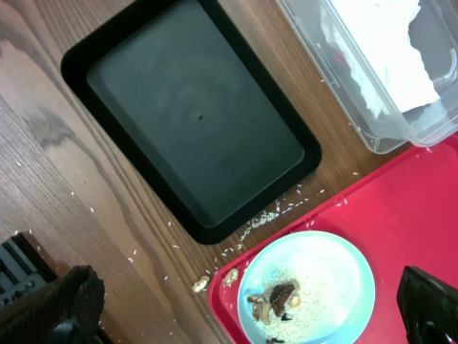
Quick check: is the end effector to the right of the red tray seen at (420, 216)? Nope.
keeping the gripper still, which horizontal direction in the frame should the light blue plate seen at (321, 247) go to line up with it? Left.
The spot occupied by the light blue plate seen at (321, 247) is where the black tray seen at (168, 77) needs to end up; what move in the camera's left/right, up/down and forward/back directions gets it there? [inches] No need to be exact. Right by 8 inches, down by 9 inches, forward by 1 inch.
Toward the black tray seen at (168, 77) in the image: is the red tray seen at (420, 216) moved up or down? Up.
